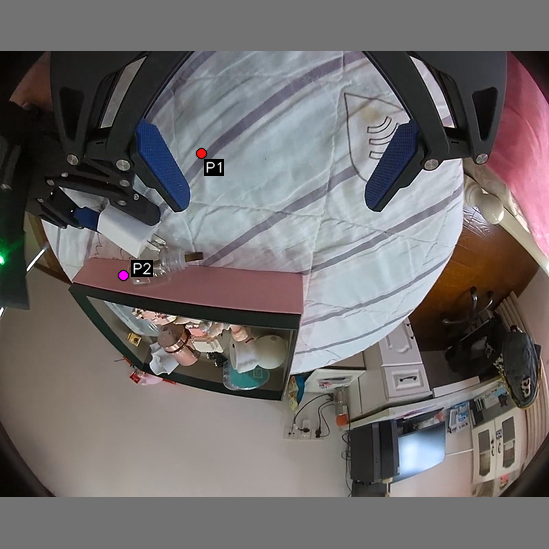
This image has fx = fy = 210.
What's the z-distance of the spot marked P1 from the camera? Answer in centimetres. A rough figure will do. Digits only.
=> 12
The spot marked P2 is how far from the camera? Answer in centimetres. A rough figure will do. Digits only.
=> 18
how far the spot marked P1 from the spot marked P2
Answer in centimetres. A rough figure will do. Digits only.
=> 15
